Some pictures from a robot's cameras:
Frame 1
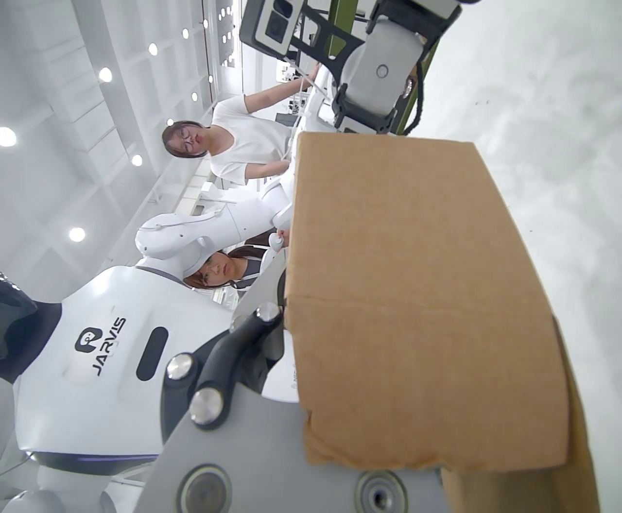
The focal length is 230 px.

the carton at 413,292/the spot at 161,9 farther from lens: spot at 161,9
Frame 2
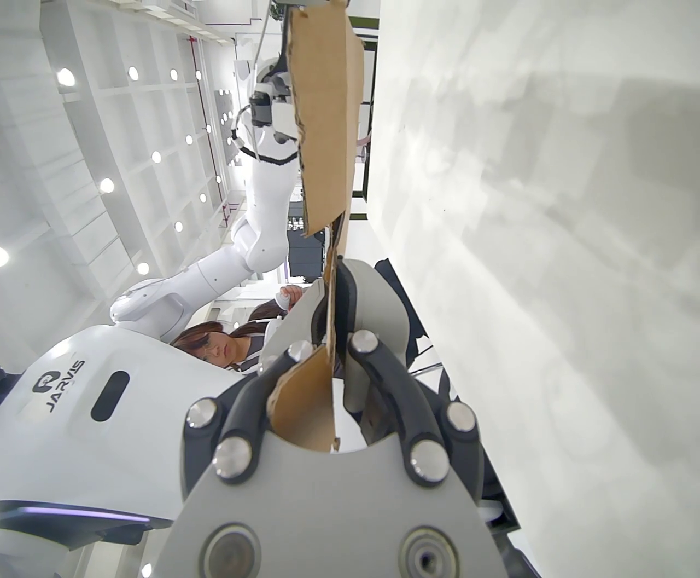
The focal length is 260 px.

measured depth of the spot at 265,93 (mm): 207
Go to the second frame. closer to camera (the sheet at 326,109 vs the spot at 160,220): sheet at 326,109
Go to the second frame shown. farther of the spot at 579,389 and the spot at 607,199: spot at 579,389
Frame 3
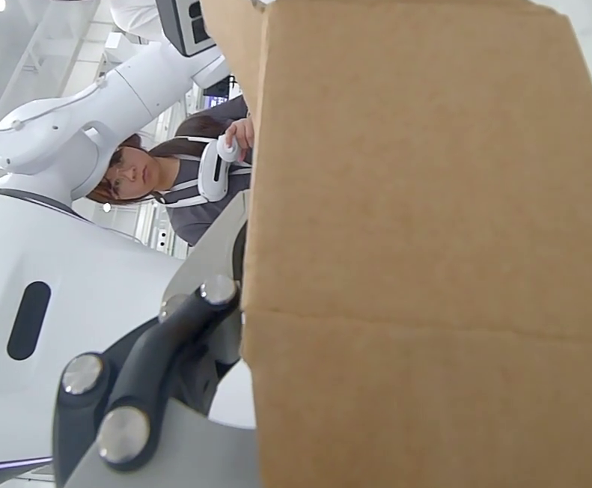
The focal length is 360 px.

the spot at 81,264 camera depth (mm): 363
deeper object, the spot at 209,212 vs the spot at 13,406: spot at 209,212
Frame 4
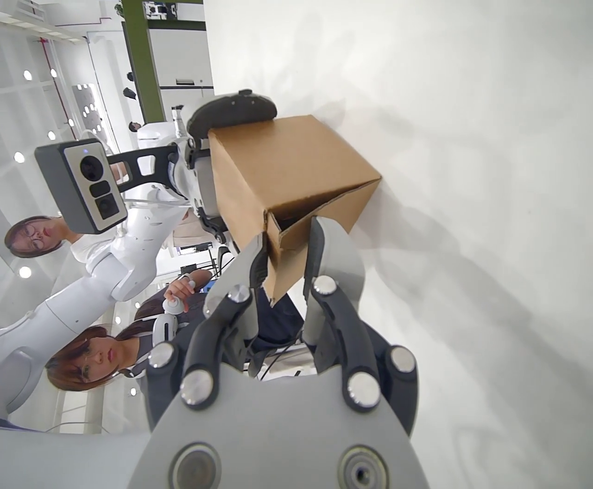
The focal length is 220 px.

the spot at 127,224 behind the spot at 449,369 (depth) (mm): 225
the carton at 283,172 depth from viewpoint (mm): 123
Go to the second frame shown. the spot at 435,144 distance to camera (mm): 336
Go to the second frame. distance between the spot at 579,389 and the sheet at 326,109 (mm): 219
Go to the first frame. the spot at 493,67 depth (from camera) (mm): 292
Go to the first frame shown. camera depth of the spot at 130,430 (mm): 262
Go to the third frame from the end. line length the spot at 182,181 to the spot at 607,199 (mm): 7146
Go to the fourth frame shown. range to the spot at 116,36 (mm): 4574
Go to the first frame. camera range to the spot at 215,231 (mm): 501
